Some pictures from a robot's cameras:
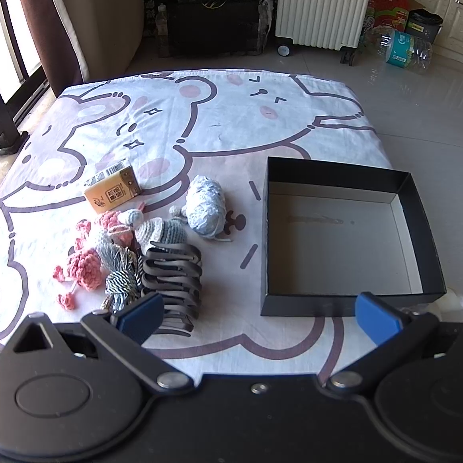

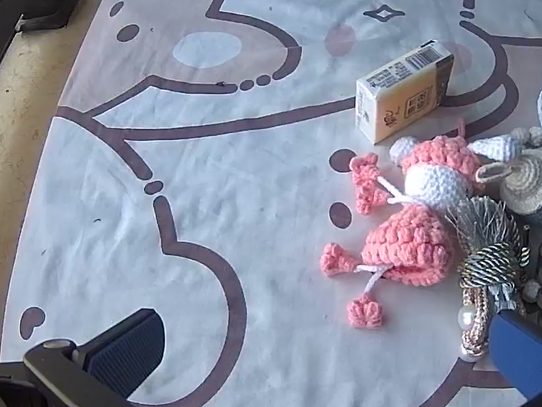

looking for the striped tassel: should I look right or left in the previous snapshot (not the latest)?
Left.
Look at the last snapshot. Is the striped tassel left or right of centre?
Right.
